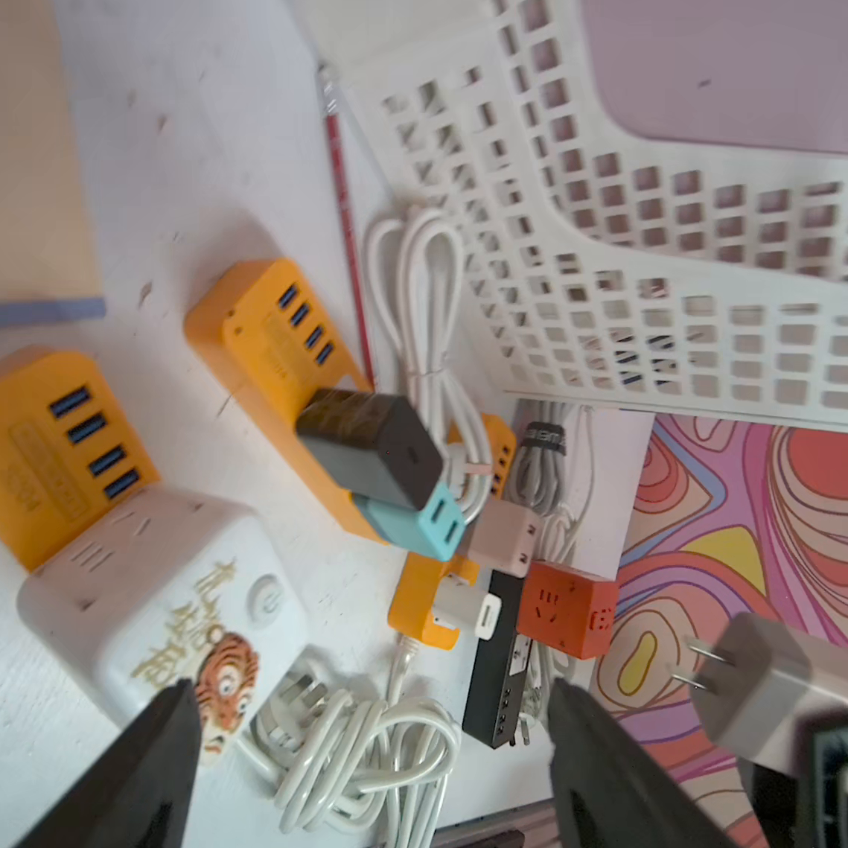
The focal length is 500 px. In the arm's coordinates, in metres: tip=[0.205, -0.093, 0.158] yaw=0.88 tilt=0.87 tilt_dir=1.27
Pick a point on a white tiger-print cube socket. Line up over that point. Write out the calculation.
White tiger-print cube socket: at (162, 605)
Going straight down, the gripper lands at: (197, 600)
Gap right in the picture ≈ -0.009 m
Gap up in the picture ≈ 0.002 m
Picture right, in the arm's axes = (cos(yaw), sin(yaw)) = (cos(0.88), sin(0.88)) = (0.637, 0.771)
Picture up, in the arm's axes = (-sin(yaw), cos(yaw)) = (-0.771, 0.637)
Move = gap right × picture right + gap up × picture up = -0.009 × (0.637, 0.771) + 0.002 × (-0.771, 0.637) = (-0.007, -0.006) m
Goal = tip + move = (0.205, -0.093) + (-0.007, -0.006) = (0.198, -0.099) m
Length of the move = √((-0.007)² + (-0.006)²) = 0.009 m
Lined up already (within 0.02 m)? 0.009 < 0.02, so yes
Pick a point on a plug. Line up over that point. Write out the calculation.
Plug: at (773, 683)
Going straight down, the gripper lands at: (197, 600)
Gap right in the picture ≈ 0.133 m
Gap up in the picture ≈ -0.038 m
Picture right, in the arm's axes = (cos(yaw), sin(yaw)) = (cos(0.88), sin(0.88)) = (0.637, 0.771)
Picture up, in the arm's axes = (-sin(yaw), cos(yaw)) = (-0.771, 0.637)
Move = gap right × picture right + gap up × picture up = 0.133 × (0.637, 0.771) + (-0.038) × (-0.771, 0.637) = (0.114, 0.078) m
Goal = tip + move = (0.205, -0.093) + (0.114, 0.078) = (0.319, -0.015) m
Length of the move = √(0.114² + 0.078²) = 0.138 m
Lined up already (within 0.02 m)? 0.138 ≥ 0.02, so no
